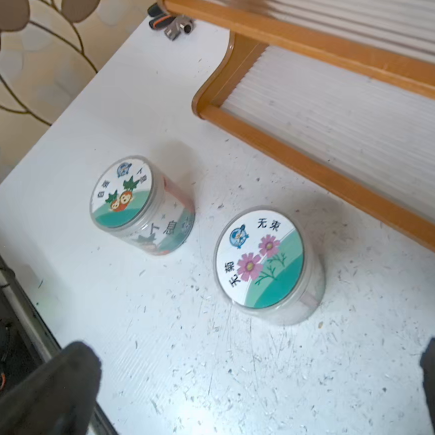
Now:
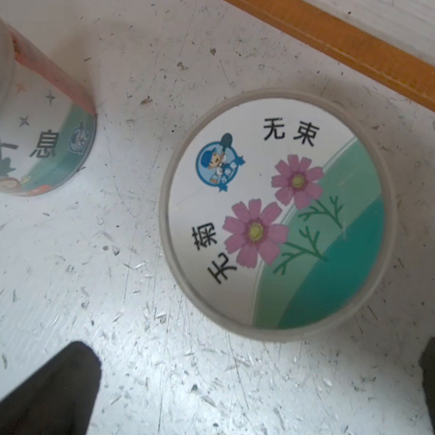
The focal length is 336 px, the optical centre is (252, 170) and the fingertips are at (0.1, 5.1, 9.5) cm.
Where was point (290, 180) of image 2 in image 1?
[266, 245]
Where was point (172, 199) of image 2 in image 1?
[218, 251]
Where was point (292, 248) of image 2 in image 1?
[263, 274]
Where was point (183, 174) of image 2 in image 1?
[224, 241]
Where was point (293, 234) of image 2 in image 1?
[264, 268]
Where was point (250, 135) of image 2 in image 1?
[252, 225]
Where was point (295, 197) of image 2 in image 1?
[267, 252]
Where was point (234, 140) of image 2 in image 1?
[246, 227]
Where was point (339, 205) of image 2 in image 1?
[284, 257]
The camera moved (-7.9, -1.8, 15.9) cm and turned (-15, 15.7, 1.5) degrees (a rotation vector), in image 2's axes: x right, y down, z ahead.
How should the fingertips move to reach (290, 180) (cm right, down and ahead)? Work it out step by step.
Match in image 1: (266, 245)
Lens distortion: small
Without the rotation = (266, 245) rotated by (15, -15.7, -1.5) degrees = (174, 157)
Shift in x = 174 − 290 = -116 px
Pixels from centre = 174 − 252 = -78 px
Depth = (focal length × move right − pixels from centre × move ahead) / shift = (336 × (-7.9) − (-78) × 15.9) / (-116) = (-2654.4 − (-1240.2)) / (-116) = -1414.2 / (-116) = 12.2 cm
Right of the camera = (x − centre x) × depth / focal length = (290 − 252) × 12.2 / 336 = 1.4 cm
Down from the camera = (y − centre y) × depth / focal length = (180 − 170) × 12.2 / 336 = 0.4 cm
From the fingertips = (right, down, depth) − fingertips = (1.4, 0.4, 12.2) − (0.1, 5.1, 9.5) = (1.3, -4.7, 2.7) cm
Between the fingers? no
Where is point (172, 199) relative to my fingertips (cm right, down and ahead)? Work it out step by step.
Match in image 1: (218, 251)
Lens distortion: small
Without the rotation = (218, 251) rotated by (15, -15.7, -1.5) degrees = (123, 165)
Shift in x = 123 − 172 = -49 px
Pixels from centre = 123 − 252 = -129 px
Depth = (focal length × move right − pixels from centre × move ahead) / shift = (336 × (-7.9) − (-129) × 15.9) / (-49) = (-2654.4 − (-2051.1)) / (-49) = -603.3 / (-49) = 12.3 cm
Right of the camera = (x − centre x) × depth / focal length = (172 − 252) × 12.3 / 336 = -2.9 cm
Down from the camera = (y − centre y) × depth / focal length = (199 − 170) × 12.3 / 336 = 1.1 cm
From the fingertips = (right, down, depth) − fingertips = (-2.9, 1.1, 12.3) − (0.1, 5.1, 9.5) = (-3.0, -4.0, 2.8) cm
Between the fingers? no
